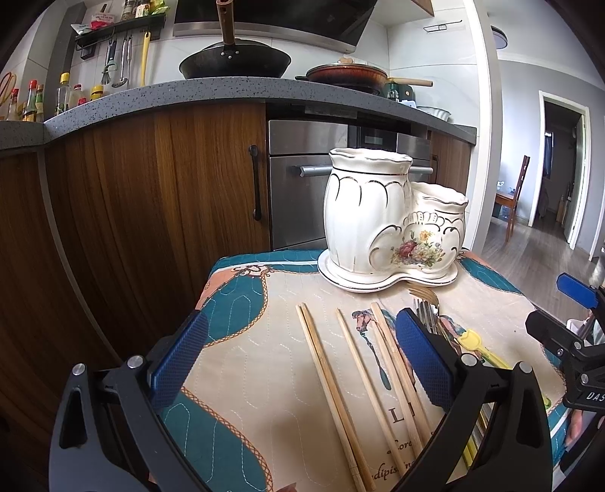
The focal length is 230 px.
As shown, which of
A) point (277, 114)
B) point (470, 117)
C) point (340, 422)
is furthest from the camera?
point (470, 117)

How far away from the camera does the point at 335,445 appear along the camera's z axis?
110mm

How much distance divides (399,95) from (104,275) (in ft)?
4.454

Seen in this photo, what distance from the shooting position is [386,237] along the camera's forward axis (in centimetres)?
20.7

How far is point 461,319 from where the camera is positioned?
0.205 metres

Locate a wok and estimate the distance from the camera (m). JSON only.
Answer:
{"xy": [235, 63], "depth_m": 0.459}

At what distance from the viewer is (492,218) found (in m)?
2.231

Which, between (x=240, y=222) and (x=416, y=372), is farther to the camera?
(x=240, y=222)

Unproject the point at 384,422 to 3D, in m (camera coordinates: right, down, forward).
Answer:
(0.060, 0.122, 0.122)

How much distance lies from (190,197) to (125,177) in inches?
5.43

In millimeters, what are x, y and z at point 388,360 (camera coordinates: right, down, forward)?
(76, 95, 171)

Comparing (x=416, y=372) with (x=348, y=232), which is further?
(x=348, y=232)

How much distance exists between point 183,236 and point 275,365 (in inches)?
13.50

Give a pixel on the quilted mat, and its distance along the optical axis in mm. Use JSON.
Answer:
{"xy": [265, 360], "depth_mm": 178}

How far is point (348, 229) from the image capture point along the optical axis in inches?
8.44

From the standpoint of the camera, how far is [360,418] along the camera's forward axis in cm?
12.8

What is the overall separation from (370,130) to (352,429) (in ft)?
2.019

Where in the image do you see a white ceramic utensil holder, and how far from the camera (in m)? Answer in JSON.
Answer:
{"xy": [393, 220], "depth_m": 0.200}

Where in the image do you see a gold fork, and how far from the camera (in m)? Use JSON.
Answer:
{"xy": [424, 291], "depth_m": 0.239}

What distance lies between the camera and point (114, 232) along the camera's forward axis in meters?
0.340

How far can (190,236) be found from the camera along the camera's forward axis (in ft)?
1.396
